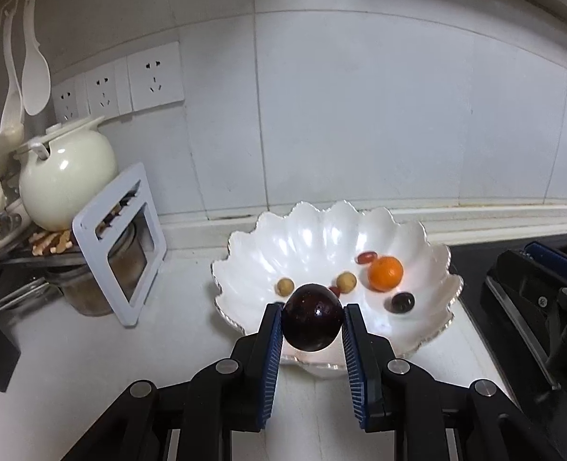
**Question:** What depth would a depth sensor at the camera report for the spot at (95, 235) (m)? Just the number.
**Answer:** 0.272

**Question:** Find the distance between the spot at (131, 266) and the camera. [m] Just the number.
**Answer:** 0.375

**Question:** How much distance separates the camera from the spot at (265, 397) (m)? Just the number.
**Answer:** 0.073

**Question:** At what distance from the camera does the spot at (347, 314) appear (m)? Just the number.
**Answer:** 0.111

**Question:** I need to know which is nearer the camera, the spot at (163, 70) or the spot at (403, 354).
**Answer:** spot at (403, 354)

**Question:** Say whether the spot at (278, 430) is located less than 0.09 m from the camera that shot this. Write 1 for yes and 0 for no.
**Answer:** 0

